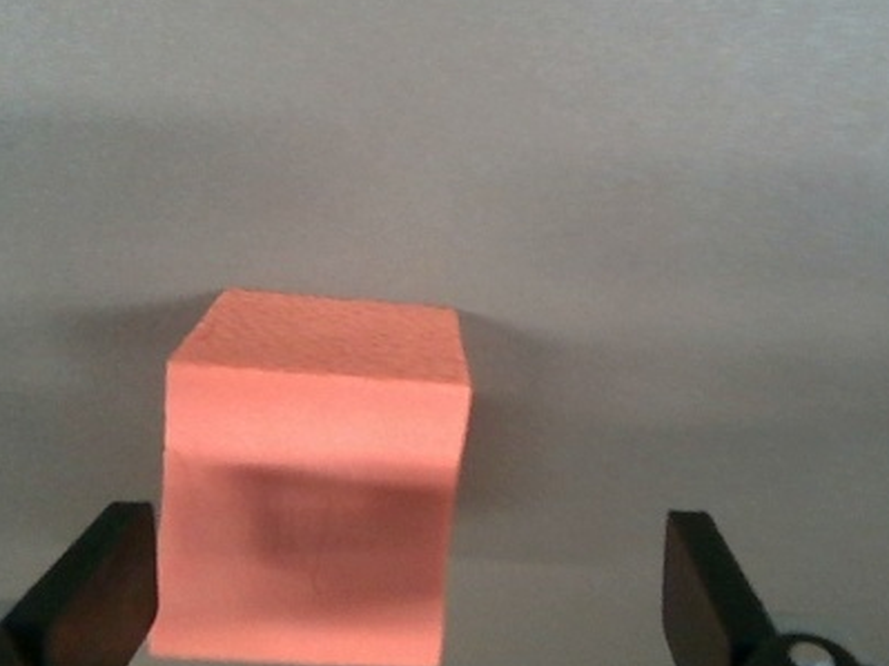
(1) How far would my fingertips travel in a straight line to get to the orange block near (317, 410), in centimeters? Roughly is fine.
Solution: 3
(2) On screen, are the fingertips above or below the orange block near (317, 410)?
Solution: below
